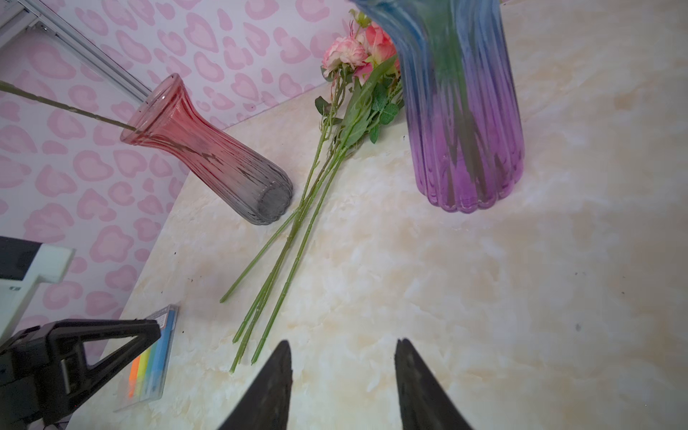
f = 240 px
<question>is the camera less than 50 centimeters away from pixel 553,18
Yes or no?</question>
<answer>yes</answer>
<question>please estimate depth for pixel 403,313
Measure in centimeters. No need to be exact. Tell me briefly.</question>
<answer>Close to 25 centimeters.</answer>
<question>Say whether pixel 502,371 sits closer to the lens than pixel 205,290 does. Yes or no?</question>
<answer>yes</answer>
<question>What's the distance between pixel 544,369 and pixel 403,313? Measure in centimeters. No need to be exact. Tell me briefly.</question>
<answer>About 12 centimeters apart.</answer>
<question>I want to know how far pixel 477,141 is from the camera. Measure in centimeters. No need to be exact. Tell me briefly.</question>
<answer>Roughly 19 centimeters.</answer>
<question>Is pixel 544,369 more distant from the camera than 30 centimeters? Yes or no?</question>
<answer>no</answer>
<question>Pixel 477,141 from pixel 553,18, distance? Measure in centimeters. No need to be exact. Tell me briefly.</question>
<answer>It comes to 29 centimeters.</answer>
